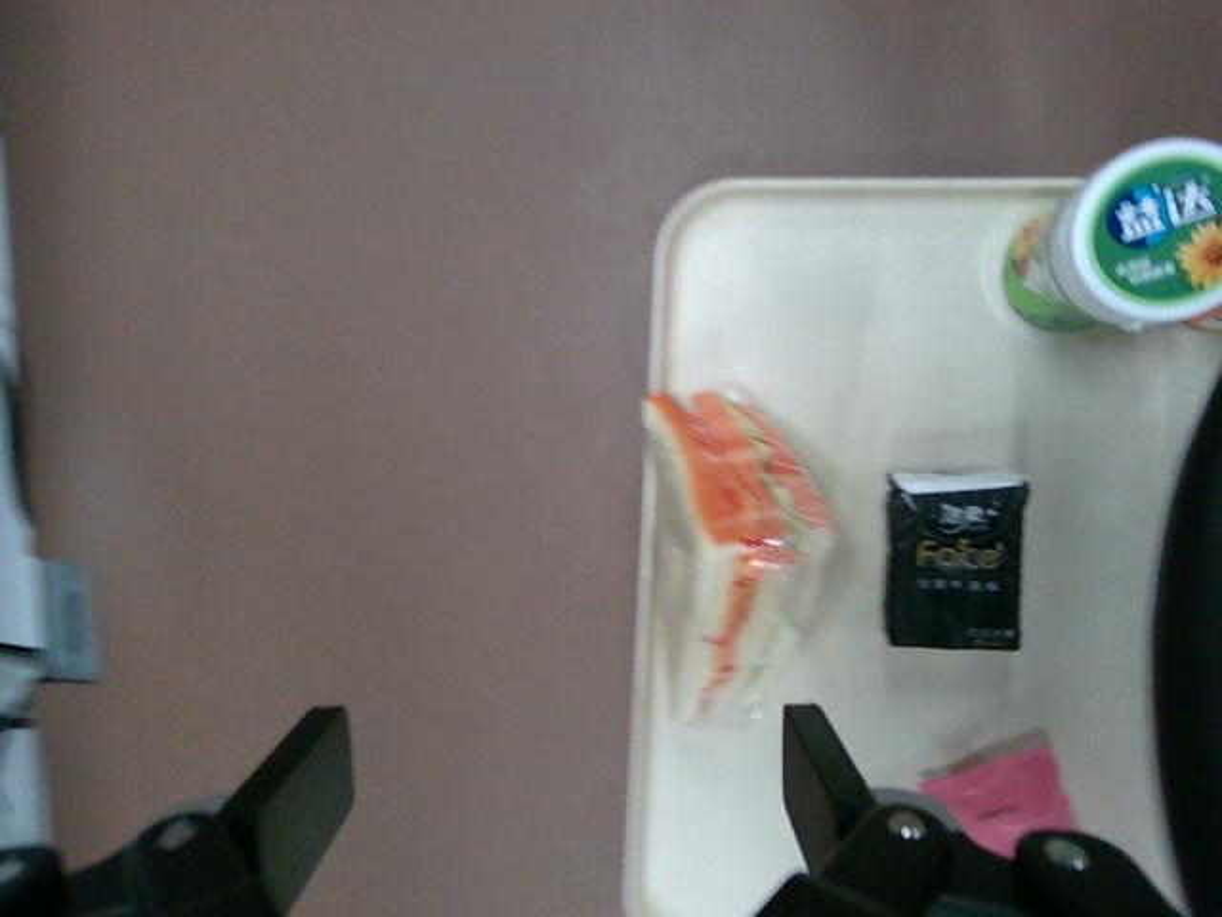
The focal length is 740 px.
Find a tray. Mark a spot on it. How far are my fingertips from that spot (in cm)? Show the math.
Where the fingertips would meet: at (573, 712), depth ≈ 15.5 cm
Tray: at (842, 300), depth ≈ 32.3 cm
Ahead = object depth - fingertip depth = 32.3 - 15.5 = 16.8 cm
Right of the fingertips ≈ 10.8 cm
Down from the fingertips ≈ -12.3 cm
Distance = sqrt(ahead^2 + right^2 + down^2) = sqrt(16.8^2 + 10.8^2 + (-12.3)^2) = 23.5 cm
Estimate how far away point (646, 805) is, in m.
0.371
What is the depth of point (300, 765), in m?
0.118
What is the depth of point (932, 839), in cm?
9.3
